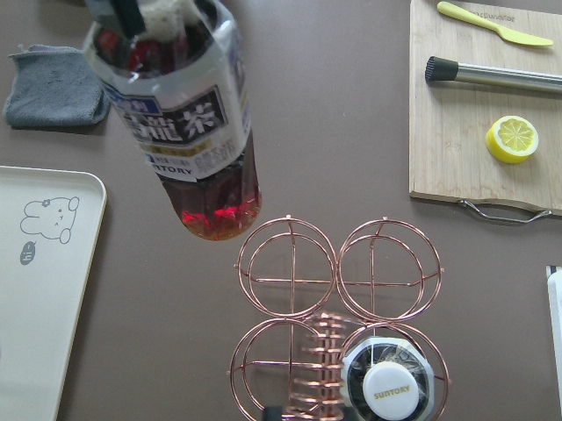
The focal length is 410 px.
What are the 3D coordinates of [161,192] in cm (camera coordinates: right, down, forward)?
(-14.9, -2.5, 50.7)

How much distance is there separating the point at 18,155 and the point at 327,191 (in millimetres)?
394

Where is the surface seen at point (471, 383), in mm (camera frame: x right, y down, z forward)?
(205, 185, 441)

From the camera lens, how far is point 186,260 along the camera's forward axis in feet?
1.570

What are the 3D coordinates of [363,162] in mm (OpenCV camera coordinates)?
(106, -66, 532)

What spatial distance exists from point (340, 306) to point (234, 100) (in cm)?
31.0

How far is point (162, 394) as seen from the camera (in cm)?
42.7

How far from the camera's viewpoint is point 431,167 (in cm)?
51.5

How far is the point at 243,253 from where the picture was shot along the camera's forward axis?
0.484 meters

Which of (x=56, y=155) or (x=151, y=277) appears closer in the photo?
(x=151, y=277)

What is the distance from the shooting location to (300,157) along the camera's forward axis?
0.531 meters

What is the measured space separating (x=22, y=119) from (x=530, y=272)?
0.661 metres

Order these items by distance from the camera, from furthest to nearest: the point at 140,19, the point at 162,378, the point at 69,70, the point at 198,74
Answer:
1. the point at 69,70
2. the point at 162,378
3. the point at 198,74
4. the point at 140,19

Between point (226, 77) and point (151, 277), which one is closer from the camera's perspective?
point (226, 77)

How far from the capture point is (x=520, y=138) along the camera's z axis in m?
0.513

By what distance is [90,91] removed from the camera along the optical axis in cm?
54.0

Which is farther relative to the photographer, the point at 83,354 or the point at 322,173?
the point at 322,173

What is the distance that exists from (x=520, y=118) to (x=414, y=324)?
0.980 feet

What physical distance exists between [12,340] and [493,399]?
20.56 inches

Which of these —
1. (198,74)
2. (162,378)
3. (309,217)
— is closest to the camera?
(198,74)

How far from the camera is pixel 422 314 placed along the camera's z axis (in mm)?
466

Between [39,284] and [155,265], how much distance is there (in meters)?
0.130

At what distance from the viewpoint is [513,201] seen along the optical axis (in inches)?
19.83
